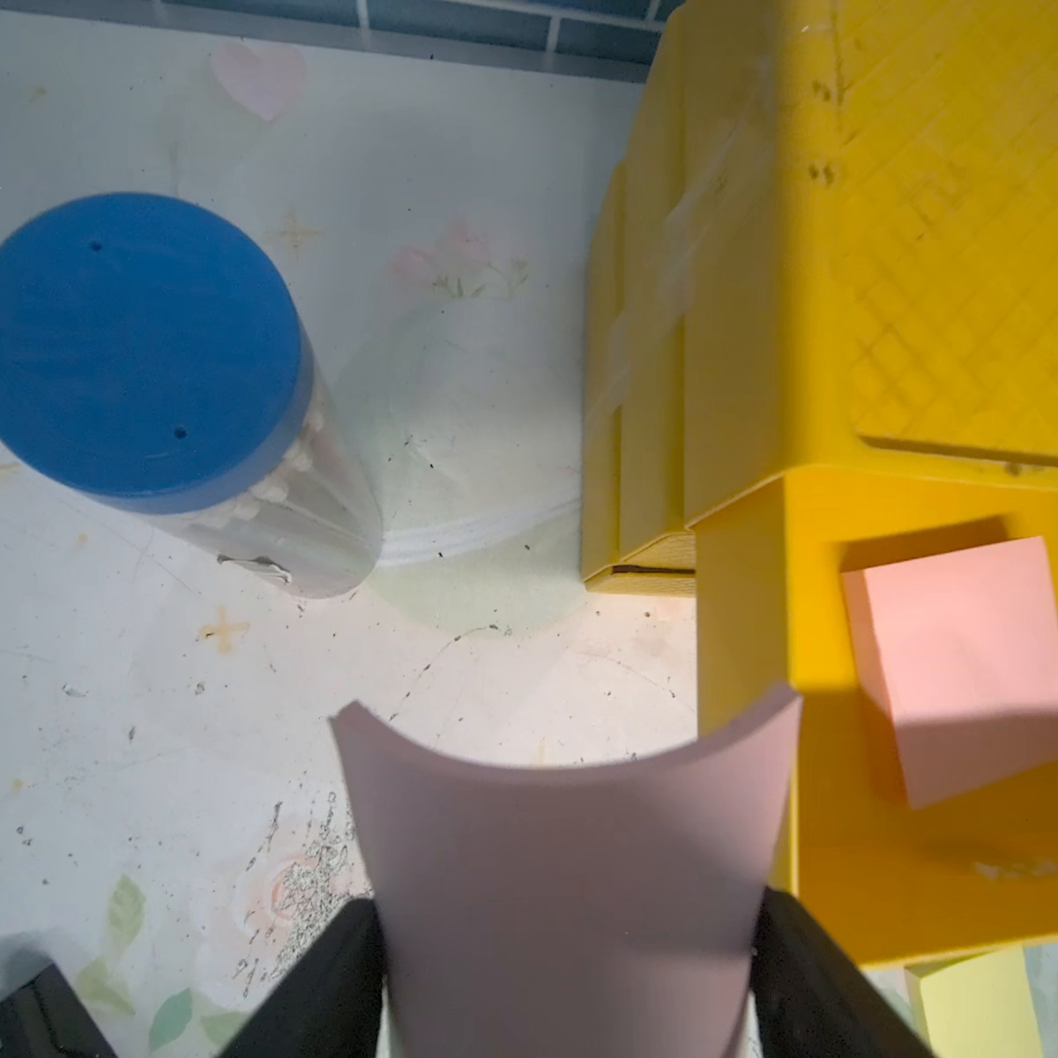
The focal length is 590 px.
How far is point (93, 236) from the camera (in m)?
0.133
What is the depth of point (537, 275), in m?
0.377
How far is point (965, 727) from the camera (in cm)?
20.0
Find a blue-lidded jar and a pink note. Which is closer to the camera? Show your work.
Blue-lidded jar: at (147, 387), depth ≈ 13.1 cm
Pink note: at (952, 619), depth ≈ 20.2 cm
Compare the depths: 13.1 < 20.2
Closer to the camera: blue-lidded jar
